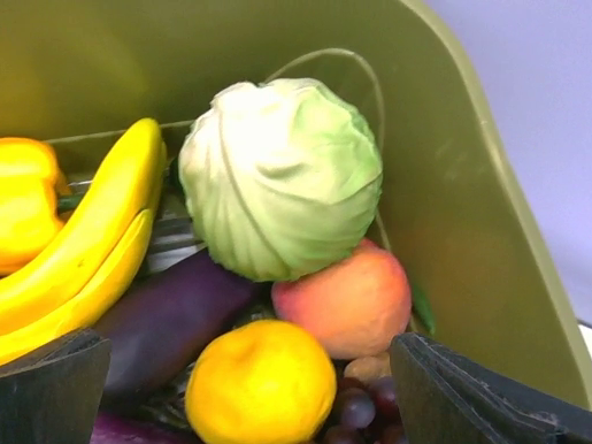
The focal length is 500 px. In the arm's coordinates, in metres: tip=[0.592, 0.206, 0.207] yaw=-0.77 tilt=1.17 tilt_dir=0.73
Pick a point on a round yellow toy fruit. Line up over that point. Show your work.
Round yellow toy fruit: pixel (260, 385)
Where the gripper would land: (216, 368)
Error right in the picture ~ 0.020 m
Error up in the picture ~ -0.009 m
Picture right, in the arm's axes = (cos(yaw), sin(yaw)) = (cos(-0.77), sin(-0.77)) = (0.718, -0.696)
Picture up, in the arm's axes = (-sin(yaw), cos(yaw)) = (0.696, 0.718)
Move = error right * picture right + error up * picture up = 0.020 * (0.718, -0.696) + (-0.009) * (0.696, 0.718) = (0.008, -0.020) m
Goal = tip + move = (0.592, 0.206) + (0.008, -0.020) = (0.600, 0.186) m
Length of the move = sqrt(0.008**2 + (-0.020)**2) = 0.022 m
Lined up before the move (within 0.02 m)? 0.022 >= 0.02, so no
